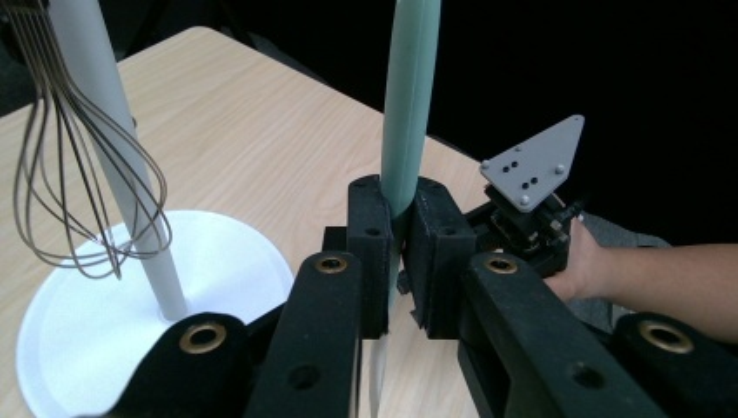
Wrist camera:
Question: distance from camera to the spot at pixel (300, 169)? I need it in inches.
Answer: about 18.2 in

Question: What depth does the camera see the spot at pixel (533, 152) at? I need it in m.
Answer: about 0.272 m

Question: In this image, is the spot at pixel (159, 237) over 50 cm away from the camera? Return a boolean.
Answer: false

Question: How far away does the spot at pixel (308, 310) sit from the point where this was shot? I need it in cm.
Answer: about 6.3 cm

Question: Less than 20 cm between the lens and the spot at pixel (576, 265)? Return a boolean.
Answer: false

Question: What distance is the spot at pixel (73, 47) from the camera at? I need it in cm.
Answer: about 13.2 cm

